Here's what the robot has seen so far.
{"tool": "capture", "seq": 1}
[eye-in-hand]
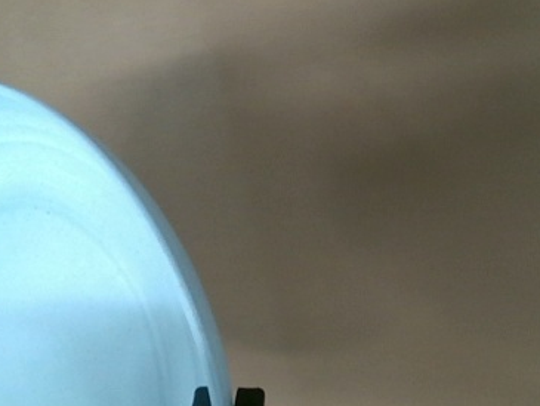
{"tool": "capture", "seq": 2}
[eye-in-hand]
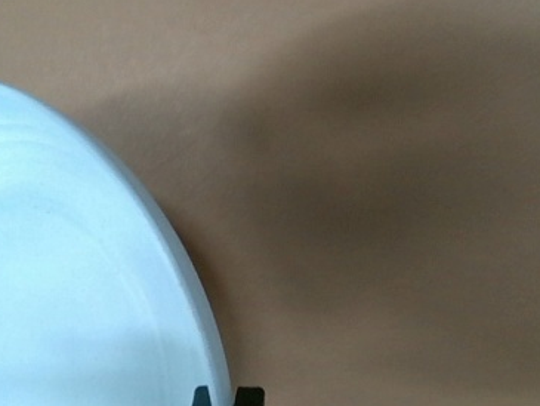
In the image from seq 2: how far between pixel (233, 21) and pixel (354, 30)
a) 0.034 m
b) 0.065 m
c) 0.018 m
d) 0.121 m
b

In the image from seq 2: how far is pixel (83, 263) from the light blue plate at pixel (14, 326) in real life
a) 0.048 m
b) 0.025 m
a

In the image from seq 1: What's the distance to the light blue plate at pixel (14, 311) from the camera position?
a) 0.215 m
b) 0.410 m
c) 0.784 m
a

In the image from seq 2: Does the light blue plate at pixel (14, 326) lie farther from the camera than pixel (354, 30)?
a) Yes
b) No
b

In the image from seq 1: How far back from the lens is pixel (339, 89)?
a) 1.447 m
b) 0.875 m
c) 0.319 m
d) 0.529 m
c

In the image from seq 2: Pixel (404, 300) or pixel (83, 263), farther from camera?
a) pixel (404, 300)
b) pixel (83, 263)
a

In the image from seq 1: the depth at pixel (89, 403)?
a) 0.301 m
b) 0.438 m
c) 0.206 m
c

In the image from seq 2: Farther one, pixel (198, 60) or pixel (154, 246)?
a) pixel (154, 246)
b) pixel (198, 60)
b

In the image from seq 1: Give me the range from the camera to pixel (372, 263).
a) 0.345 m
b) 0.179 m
a

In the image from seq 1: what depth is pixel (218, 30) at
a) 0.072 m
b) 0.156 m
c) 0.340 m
c

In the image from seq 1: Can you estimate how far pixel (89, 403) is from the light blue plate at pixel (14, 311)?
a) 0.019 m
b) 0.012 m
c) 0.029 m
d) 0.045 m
d

